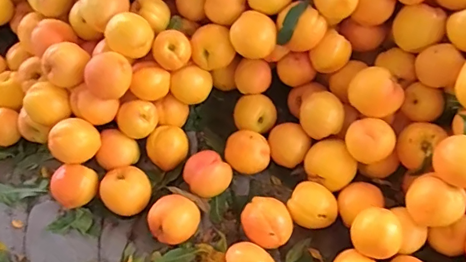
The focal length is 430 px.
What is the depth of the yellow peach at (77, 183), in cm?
61.1
